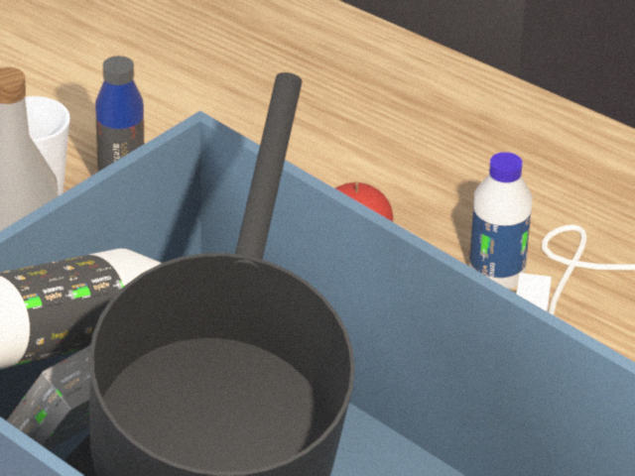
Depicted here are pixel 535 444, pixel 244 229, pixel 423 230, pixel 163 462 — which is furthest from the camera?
pixel 423 230

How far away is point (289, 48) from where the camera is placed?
278.9 centimetres

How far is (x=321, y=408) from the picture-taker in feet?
6.895

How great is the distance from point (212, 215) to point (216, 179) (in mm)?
44

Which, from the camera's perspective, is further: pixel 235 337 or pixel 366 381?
pixel 366 381

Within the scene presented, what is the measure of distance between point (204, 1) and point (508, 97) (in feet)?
1.182

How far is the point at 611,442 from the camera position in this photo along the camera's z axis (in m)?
2.130

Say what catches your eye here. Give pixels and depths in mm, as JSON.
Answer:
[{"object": "bottle", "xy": [501, 221], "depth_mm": 2436}]

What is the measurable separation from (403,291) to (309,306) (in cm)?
19.5

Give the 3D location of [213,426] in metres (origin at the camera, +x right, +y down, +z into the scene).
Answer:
(-0.082, 0.149, 2.082)

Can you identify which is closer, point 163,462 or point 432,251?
point 163,462

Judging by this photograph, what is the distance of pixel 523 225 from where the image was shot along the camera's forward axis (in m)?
2.449

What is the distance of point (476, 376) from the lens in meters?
2.212

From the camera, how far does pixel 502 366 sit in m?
2.182

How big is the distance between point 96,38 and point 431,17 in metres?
0.673

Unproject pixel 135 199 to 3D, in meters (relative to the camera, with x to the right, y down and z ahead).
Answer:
(-0.158, -0.033, 2.296)

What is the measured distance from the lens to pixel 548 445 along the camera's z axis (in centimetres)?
218.9

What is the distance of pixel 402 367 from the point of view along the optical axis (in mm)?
2279
